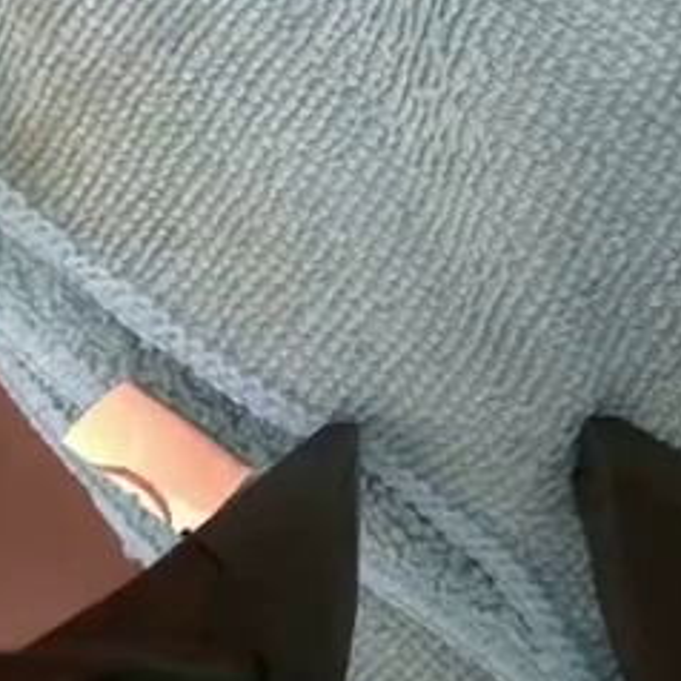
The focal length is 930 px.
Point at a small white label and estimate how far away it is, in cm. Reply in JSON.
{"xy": [153, 453], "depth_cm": 12.0}
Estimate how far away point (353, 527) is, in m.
0.092
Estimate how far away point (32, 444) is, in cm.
13.4
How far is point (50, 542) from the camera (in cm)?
13.4
